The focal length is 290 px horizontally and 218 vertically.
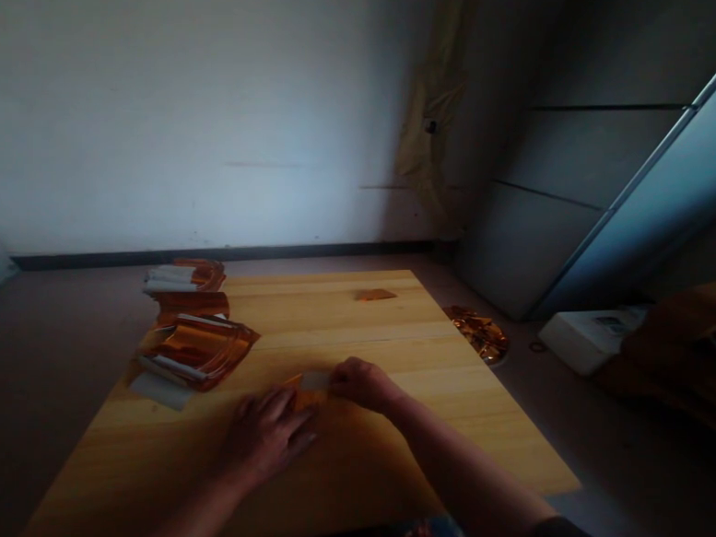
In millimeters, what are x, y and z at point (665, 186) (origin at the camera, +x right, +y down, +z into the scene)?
(964, -341, 962)

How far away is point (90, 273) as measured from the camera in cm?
156.5

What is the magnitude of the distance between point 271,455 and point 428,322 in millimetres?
407

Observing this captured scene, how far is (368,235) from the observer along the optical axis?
1.967 meters

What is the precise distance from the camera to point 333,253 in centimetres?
197.7

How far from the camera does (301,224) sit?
168.6cm

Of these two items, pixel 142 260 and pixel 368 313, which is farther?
pixel 142 260

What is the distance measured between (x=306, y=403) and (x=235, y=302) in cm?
33.6

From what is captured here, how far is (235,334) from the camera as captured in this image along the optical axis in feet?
1.668

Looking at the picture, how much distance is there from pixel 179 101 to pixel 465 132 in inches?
54.24

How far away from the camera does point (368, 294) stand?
695 millimetres

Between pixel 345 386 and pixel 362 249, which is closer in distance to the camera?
pixel 345 386

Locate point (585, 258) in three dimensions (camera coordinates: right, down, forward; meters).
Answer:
(0.875, -0.053, 1.160)

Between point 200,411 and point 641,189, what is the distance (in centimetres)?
136.1

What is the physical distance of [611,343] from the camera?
1.063m

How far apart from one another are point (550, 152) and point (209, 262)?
56.14 inches

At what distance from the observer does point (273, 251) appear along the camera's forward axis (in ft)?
5.931

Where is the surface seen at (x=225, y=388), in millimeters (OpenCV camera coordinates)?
(-201, 242, 429)

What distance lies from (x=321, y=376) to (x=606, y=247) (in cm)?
122.9

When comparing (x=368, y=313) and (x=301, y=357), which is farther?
(x=368, y=313)

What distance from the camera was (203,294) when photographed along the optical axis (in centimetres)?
58.1

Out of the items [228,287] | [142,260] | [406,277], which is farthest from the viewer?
[142,260]

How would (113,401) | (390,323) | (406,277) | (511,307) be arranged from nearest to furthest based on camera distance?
(113,401) → (390,323) → (406,277) → (511,307)
